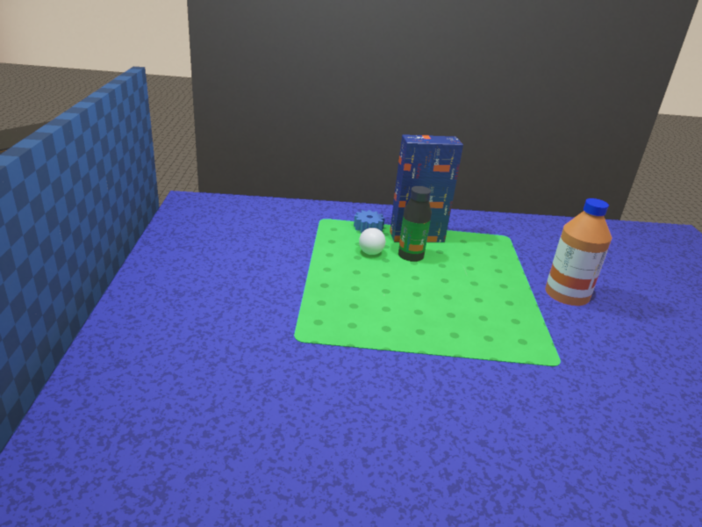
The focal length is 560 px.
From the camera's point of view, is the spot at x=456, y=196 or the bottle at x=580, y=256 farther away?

The spot at x=456, y=196.

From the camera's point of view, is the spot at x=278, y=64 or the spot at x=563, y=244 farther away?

The spot at x=278, y=64.

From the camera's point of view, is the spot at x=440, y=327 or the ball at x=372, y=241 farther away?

The ball at x=372, y=241.

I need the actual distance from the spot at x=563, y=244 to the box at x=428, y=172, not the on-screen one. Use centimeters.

Roughly 23.5 cm.

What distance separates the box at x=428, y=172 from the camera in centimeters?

Roughly 90.0 cm.

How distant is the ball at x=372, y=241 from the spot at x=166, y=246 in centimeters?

Roughly 32.6 cm.

